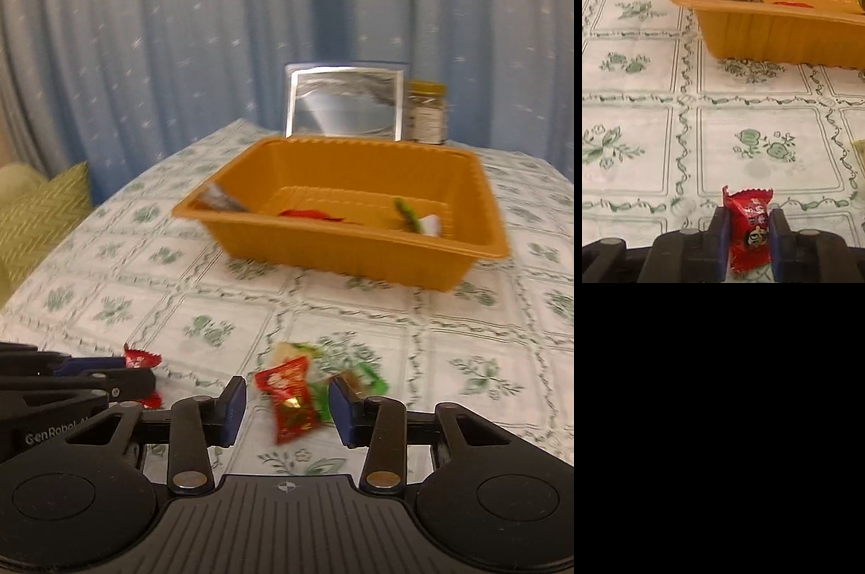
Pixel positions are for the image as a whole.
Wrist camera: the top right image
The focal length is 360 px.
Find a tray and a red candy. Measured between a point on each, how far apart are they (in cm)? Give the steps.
Tray: pixel (857, 50), depth: about 26.9 cm
Red candy: pixel (747, 227), depth: about 14.4 cm
Offset in the image plane: about 13.3 cm
Depth offset = 26.9 - 14.4 = 12.5 cm
Total distance = sqrt(offset in the image plane^2 + depth offset^2) = sqrt(13.3^2 + 12.5^2) = 18.3 cm
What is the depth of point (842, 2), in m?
0.380
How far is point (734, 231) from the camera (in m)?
0.145
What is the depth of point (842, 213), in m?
0.193
